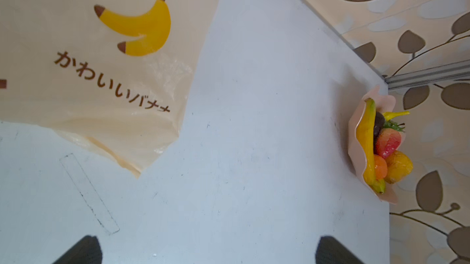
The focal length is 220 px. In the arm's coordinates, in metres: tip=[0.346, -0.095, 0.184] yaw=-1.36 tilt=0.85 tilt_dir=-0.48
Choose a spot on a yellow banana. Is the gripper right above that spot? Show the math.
Yellow banana: pixel (149, 26)
Going straight down, the gripper lands at: (109, 197)
Error right in the picture ≈ -0.007 m, ignoring height (the point only appears right of the landing spot because of the viewpoint)
Error up in the picture ≈ 0.123 m
Picture right, in the arm's axes = (cos(yaw), sin(yaw)) = (cos(-1.36), sin(-1.36)) = (0.209, -0.978)
Picture up, in the arm's axes = (-sin(yaw), cos(yaw)) = (0.978, 0.209)
Move = error right × picture right + error up × picture up = -0.007 × (0.209, -0.978) + 0.123 × (0.978, 0.209) = (0.119, 0.033) m
New position = tip + move = (0.346, -0.095) + (0.119, 0.033) = (0.465, -0.062) m
Distance to move = √(0.119² + 0.033²) = 0.123 m
Lined up (within 0.02 m)? 0.123 ≥ 0.02, so no
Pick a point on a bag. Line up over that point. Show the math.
Bag: pixel (53, 25)
Going straight down, the gripper lands at: (109, 197)
Error right in the picture ≈ -0.062 m
Error up in the picture ≈ 0.111 m
Picture right, in the arm's axes = (cos(yaw), sin(yaw)) = (cos(-1.36), sin(-1.36)) = (0.209, -0.978)
Picture up, in the arm's axes = (-sin(yaw), cos(yaw)) = (0.978, 0.209)
Move = error right × picture right + error up × picture up = -0.062 × (0.209, -0.978) + 0.111 × (0.978, 0.209) = (0.096, 0.084) m
New position = tip + move = (0.346, -0.095) + (0.096, 0.084) = (0.442, -0.011) m
Distance to move = √(0.096² + 0.084²) = 0.128 m
Lined up to begin with (within 0.02 m)? 0.128 ≥ 0.02, so no
